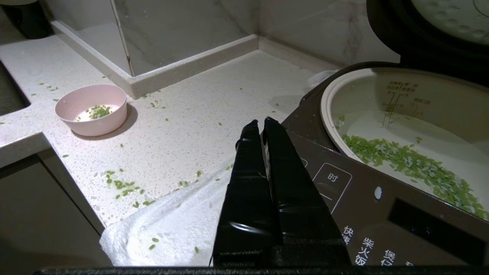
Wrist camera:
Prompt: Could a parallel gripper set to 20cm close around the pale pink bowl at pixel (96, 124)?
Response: Yes

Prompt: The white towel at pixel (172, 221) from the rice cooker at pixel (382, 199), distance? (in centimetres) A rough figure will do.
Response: Just about 27cm.

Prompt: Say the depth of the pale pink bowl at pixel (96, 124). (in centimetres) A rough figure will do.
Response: About 42cm.

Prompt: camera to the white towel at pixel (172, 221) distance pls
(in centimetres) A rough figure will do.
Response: Close to 33cm.

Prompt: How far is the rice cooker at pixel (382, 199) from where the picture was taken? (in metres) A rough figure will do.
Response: Approximately 0.14m.

